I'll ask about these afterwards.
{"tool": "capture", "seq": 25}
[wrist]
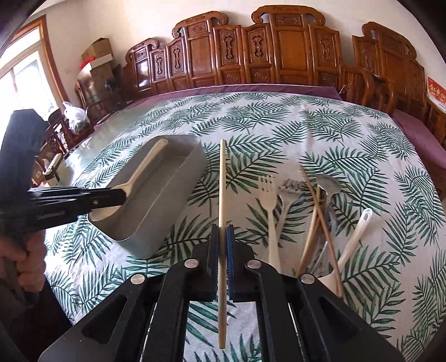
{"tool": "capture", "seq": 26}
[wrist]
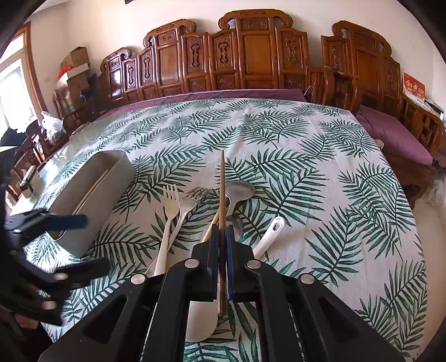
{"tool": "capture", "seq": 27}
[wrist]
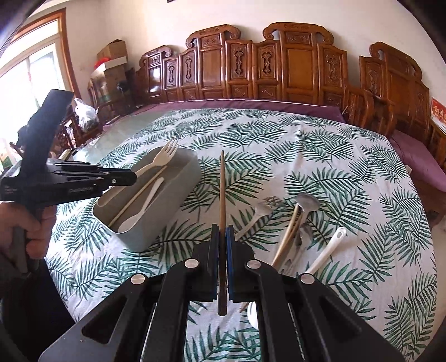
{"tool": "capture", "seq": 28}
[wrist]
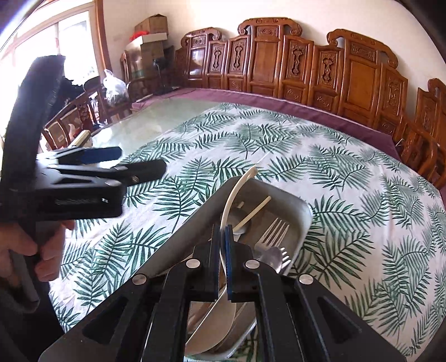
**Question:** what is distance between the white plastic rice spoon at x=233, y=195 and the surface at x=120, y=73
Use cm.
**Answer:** 218.3

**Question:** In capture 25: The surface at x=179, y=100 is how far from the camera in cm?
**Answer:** 64.9

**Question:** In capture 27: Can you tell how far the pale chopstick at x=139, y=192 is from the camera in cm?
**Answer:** 32.2

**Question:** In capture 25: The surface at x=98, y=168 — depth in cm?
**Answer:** 39.9

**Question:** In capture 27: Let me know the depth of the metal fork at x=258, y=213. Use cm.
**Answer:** 25.2

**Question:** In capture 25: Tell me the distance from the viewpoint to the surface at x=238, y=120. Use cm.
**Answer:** 40.3

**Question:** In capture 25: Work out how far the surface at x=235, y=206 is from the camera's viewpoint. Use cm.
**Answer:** 23.0

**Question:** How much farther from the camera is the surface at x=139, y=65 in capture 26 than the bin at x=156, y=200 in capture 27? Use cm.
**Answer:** 89.4

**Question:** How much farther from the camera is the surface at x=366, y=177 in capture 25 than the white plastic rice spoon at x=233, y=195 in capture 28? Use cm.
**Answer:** 6.6

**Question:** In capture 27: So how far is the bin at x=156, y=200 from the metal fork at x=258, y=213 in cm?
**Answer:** 15.0

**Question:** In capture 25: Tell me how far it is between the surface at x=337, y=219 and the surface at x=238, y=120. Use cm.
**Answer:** 32.2

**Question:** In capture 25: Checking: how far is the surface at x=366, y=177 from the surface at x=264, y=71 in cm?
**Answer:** 109.6

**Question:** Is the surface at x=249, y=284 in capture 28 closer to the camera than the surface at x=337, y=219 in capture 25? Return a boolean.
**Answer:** True

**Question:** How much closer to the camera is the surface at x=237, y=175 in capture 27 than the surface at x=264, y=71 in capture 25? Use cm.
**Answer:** 64.3

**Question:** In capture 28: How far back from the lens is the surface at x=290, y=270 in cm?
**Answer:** 18.4

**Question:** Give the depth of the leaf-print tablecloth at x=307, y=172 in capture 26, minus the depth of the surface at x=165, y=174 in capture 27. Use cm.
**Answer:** -10.6

